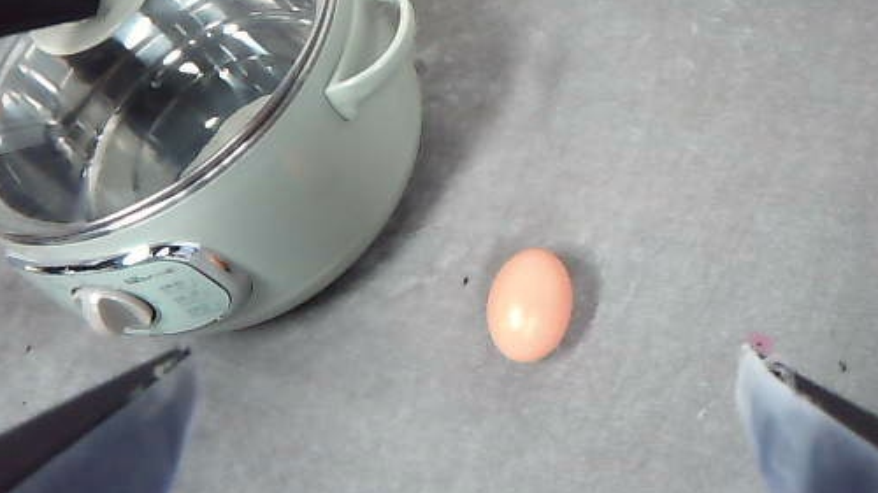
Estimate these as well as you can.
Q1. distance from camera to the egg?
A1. 38.6 cm

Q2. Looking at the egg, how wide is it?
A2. 4.2 cm

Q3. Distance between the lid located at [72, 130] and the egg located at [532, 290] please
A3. 29.6 cm

